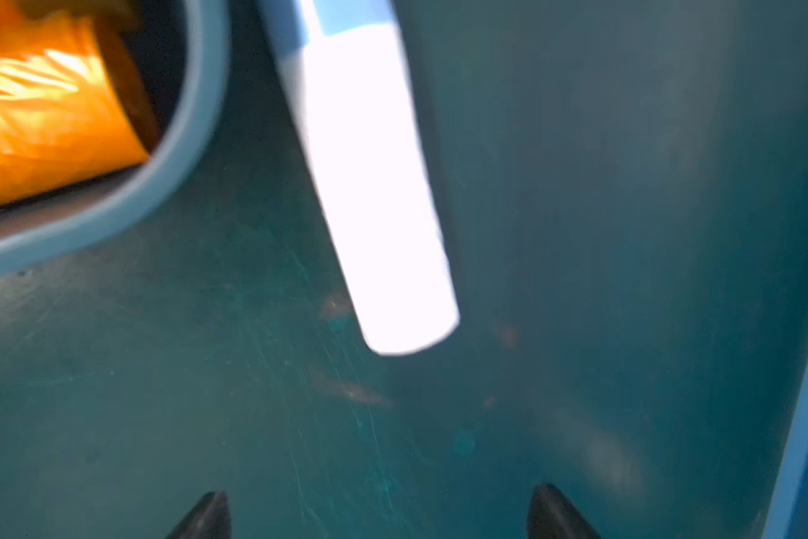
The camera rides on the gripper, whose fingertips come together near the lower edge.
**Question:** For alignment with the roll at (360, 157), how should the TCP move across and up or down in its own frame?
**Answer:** left by 0.6 centimeters, up by 5.9 centimeters

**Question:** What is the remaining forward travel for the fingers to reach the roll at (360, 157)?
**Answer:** 9.8 centimeters

